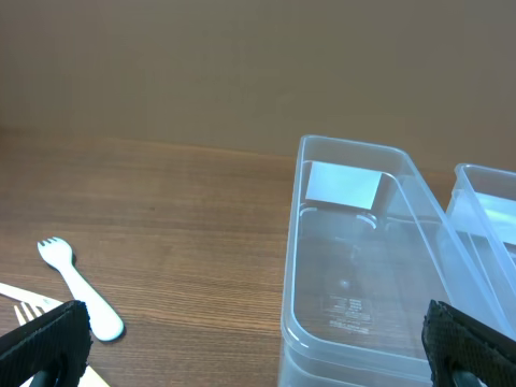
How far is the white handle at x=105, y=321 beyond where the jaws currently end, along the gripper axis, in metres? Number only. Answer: 0.136
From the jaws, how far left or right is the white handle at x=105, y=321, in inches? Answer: left by 4.9
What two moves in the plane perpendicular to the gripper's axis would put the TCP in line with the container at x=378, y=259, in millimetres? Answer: right by 136 and down by 168
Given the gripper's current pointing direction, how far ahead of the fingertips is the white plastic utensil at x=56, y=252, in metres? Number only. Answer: 0.214
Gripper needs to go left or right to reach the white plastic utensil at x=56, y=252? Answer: left
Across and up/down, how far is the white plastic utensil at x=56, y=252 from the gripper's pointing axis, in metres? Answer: left by 0.202 and down by 0.132
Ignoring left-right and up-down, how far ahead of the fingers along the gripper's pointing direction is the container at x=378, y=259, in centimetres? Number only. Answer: 25.2
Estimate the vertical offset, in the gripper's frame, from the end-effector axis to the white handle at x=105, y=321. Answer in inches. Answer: down by 5.7
